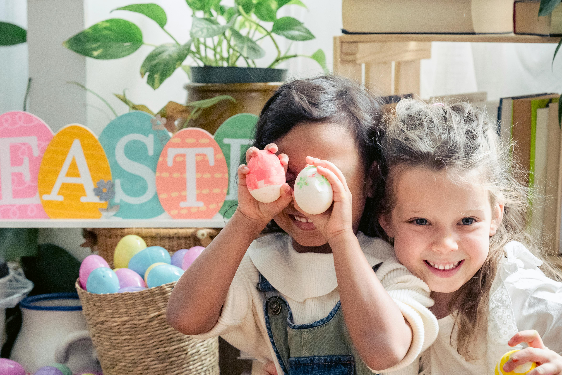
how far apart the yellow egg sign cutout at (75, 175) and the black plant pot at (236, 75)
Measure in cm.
29.6 centimetres
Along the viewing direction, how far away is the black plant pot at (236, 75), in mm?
1309 millimetres
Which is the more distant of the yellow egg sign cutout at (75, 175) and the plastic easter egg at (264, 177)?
the yellow egg sign cutout
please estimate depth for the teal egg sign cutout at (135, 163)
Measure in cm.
127.3 centimetres
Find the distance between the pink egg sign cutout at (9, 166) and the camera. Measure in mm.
1261 millimetres
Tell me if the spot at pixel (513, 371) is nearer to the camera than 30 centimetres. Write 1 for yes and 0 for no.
0
